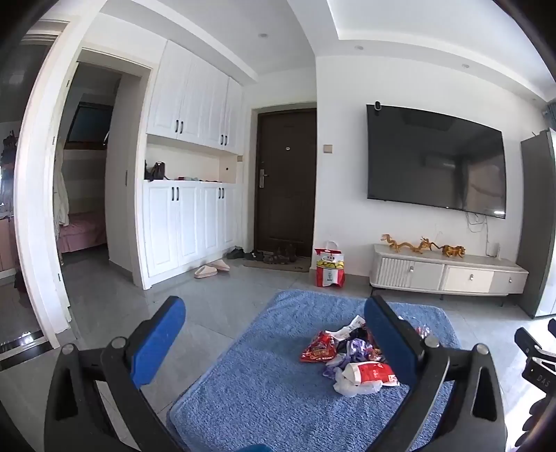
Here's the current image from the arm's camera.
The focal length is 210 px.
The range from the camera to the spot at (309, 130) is 2.46 m.
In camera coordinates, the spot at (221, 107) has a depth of 2.19 m.
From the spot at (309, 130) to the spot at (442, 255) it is 2.08 m.
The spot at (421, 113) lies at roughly 1.36 m from the camera.
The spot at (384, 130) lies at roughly 1.55 m from the camera.
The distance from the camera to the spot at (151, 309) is 1.32 m.
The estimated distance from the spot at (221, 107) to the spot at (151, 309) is 2.27 m.
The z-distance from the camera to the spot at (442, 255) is 1.41 m.
